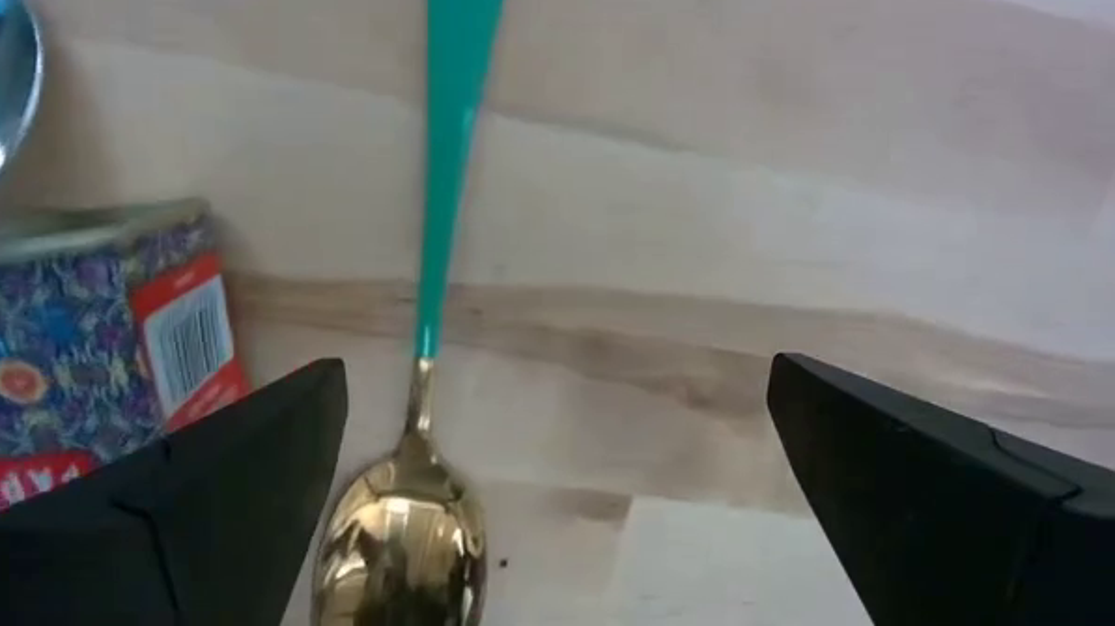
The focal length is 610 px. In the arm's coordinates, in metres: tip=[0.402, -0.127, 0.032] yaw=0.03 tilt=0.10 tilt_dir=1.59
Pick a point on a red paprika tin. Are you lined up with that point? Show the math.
Red paprika tin: at (60, 354)
Where the gripper would land: (560, 321)
Error right in the image ≈ -0.082 m
Error up in the image ≈ 0.010 m, after correcting for the viewing angle (in raw pixels, the point is below the landing spot)
Image right, in the arm's axes = (cos(yaw), sin(yaw)) = (cos(0.03), sin(0.03)) = (1.000, 0.030)
Image up, in the arm's axes = (-sin(yaw), cos(yaw)) = (-0.030, 1.000)
Move = error right × image right + error up × image up = -0.082 × (1.000, 0.030) + 0.010 × (-0.030, 1.000) = (-0.082, 0.008) m
Goal = tip + move = (0.402, -0.127) + (-0.082, 0.008) = (0.320, -0.119) m
Length of the move = √((-0.082)² + 0.008²) = 0.082 m
Lined up (within 0.02 m)? 0.082 ≥ 0.02, so no
